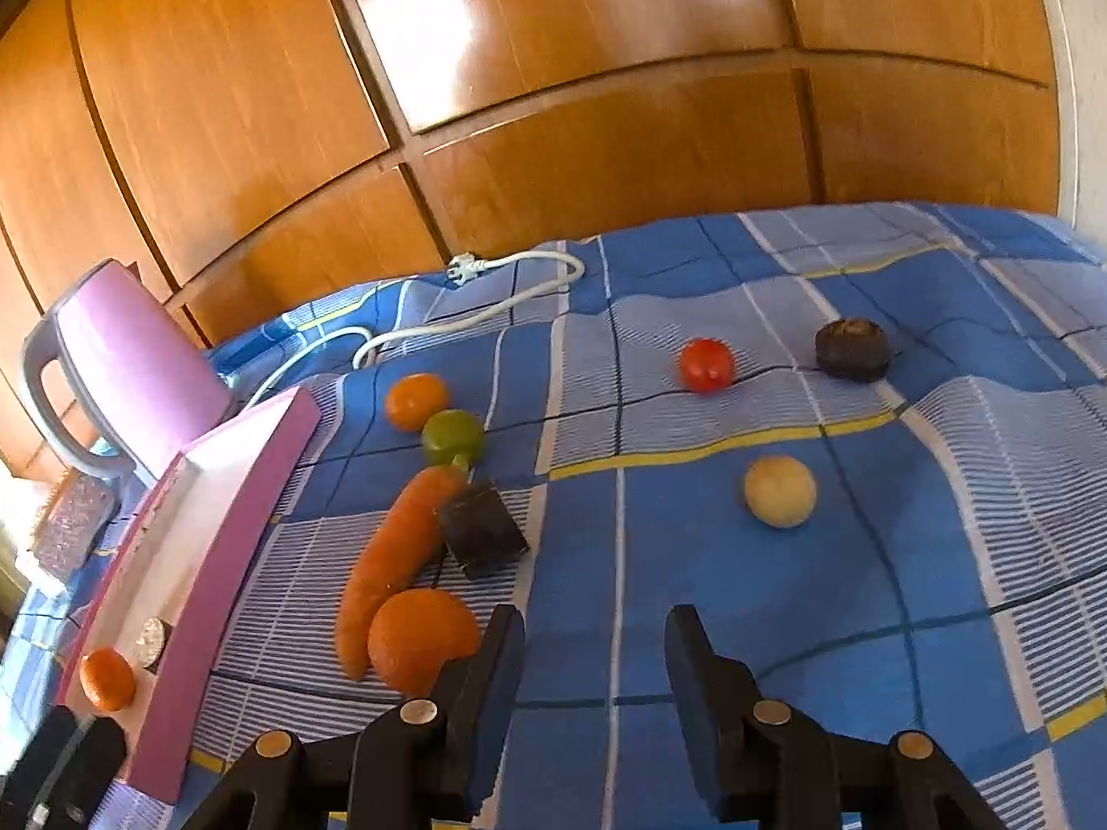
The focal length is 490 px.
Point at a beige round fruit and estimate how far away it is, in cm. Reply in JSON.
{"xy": [780, 488], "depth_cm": 16.4}
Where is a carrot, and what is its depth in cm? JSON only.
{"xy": [405, 540], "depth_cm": 19.4}
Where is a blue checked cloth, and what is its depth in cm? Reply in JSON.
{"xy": [1011, 572], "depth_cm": 12.3}
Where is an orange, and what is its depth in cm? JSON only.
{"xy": [423, 629], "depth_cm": 14.5}
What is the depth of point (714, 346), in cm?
23.3
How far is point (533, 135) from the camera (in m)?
0.377
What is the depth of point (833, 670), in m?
0.122
